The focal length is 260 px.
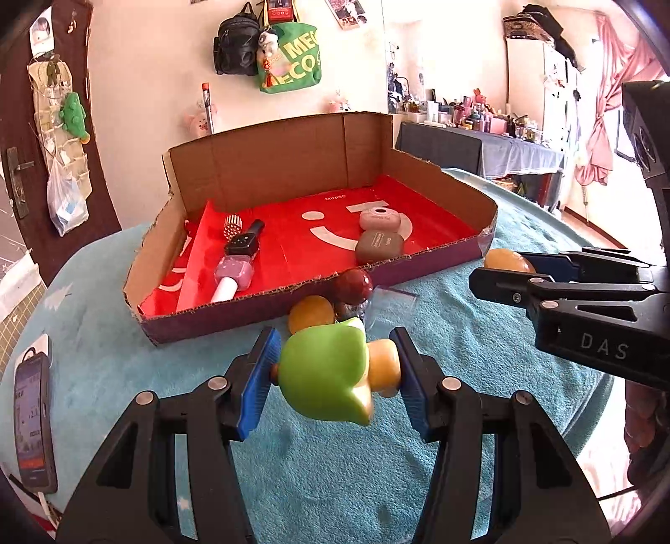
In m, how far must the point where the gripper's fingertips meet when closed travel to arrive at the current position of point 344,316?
0.06

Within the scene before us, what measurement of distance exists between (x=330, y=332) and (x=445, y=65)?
6.753 feet

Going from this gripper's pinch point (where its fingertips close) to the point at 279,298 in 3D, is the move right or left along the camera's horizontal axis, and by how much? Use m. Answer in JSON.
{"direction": "left", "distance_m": 0.039}

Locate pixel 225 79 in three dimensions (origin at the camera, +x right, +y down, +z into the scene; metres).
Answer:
(-0.547, -0.956, 0.974)

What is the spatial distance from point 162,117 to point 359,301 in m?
1.43

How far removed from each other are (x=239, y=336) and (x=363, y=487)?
14.8 centimetres

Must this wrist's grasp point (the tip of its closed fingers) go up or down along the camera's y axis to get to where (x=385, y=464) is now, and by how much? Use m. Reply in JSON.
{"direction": "down", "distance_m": 0.078}

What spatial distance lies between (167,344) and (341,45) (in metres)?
1.59

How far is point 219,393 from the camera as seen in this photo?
70 mm

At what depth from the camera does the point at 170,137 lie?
3.392 ft

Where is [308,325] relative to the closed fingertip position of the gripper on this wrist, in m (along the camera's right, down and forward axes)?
(-0.017, 0.008, 0.055)

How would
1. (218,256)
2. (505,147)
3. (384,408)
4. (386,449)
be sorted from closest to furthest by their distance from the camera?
(386,449) → (384,408) → (218,256) → (505,147)

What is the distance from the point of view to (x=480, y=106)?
55.14 inches

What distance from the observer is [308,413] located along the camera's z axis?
0.08 meters

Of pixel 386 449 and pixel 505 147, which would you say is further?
pixel 505 147

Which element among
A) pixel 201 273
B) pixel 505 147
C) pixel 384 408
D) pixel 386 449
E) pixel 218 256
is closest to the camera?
pixel 386 449

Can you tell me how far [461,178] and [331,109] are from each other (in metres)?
1.04

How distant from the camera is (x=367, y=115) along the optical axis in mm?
372

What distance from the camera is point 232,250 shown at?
26.9 cm

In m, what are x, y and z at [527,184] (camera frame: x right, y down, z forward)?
(1.628, -0.686, 1.622)

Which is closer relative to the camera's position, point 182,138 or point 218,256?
point 218,256

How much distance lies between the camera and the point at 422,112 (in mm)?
1369

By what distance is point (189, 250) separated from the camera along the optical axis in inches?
12.29

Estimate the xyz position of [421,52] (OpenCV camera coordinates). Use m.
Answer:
(0.592, -1.428, 1.203)

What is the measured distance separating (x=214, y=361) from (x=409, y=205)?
1.066ft

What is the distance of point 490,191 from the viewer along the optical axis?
44.5 cm

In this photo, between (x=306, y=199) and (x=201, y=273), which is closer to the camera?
(x=201, y=273)
